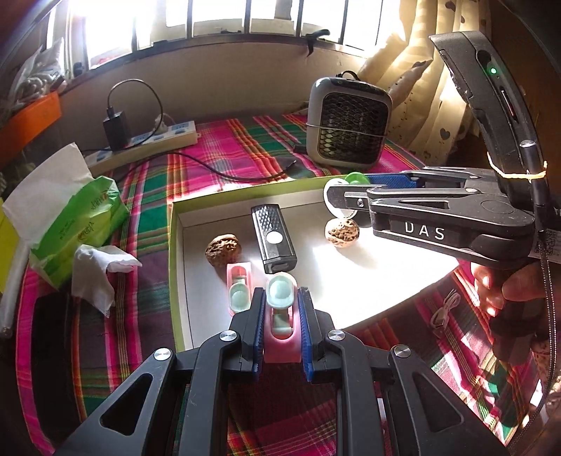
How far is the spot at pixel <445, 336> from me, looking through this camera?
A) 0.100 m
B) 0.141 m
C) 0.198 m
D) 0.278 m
B
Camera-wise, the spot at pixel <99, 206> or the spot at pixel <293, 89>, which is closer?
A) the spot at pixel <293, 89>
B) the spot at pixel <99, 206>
B
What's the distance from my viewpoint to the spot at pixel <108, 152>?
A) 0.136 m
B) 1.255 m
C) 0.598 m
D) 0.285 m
D
